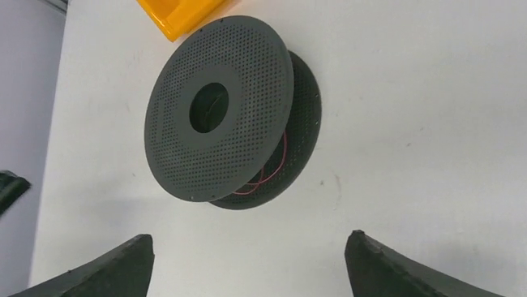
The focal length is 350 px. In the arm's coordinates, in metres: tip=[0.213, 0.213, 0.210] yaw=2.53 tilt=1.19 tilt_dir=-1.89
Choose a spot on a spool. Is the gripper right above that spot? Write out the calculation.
Spool: at (233, 123)
Where the gripper would land: (375, 251)
Error right in the picture ≈ -0.109 m
Error up in the picture ≈ 0.125 m
Picture right, in the arm's axes = (cos(yaw), sin(yaw)) = (cos(2.53), sin(2.53)) = (-0.819, 0.574)
Picture up, in the arm's axes = (-sin(yaw), cos(yaw)) = (-0.574, -0.819)
Move = error right × picture right + error up × picture up = -0.109 × (-0.819, 0.574) + 0.125 × (-0.574, -0.819) = (0.018, -0.165) m
New position = tip + move = (0.213, 0.213) + (0.018, -0.165) = (0.231, 0.048) m
Length of the move = √(0.018² + (-0.165)²) = 0.166 m
Lined up (within 0.02 m)? 0.166 ≥ 0.02, so no
